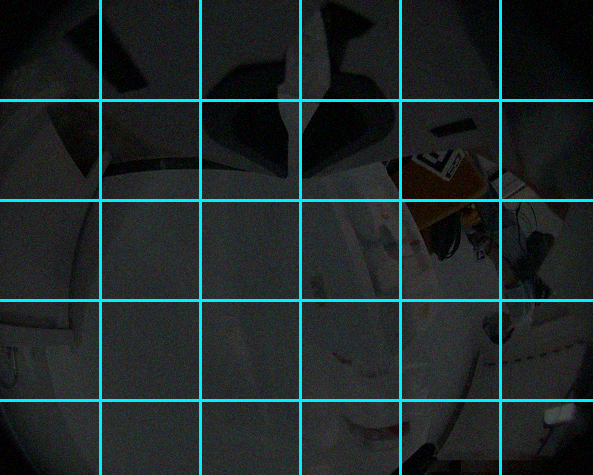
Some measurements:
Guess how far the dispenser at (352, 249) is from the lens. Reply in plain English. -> The camera sees the dispenser at (352, 249) at a depth of 22.3 centimetres.
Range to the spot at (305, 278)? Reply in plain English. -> The spot at (305, 278) has a depth from the camera of 36.9 centimetres.
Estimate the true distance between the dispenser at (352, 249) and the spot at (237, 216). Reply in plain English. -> distance from the dispenser at (352, 249) to the spot at (237, 216) is roughly 45.9 centimetres
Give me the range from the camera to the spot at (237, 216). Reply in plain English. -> Measured from the camera, the spot at (237, 216) is 54.4 centimetres away.
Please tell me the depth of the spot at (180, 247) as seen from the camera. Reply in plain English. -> Along the camera's viewing axis, the spot at (180, 247) is 42.2 centimetres out.
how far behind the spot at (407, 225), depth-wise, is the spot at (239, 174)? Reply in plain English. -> Relative to the spot at (407, 225), the spot at (239, 174) is further back by 29.0 centimetres.
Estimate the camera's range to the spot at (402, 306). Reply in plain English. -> The range from the camera to the spot at (402, 306) is 20.6 centimetres.
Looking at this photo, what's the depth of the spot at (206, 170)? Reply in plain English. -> The spot at (206, 170) appears at a camera distance of 58.6 centimetres.
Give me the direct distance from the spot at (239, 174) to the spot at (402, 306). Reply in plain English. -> The segment joining the spot at (239, 174) and the spot at (402, 306) has a length of 74.3 centimetres.
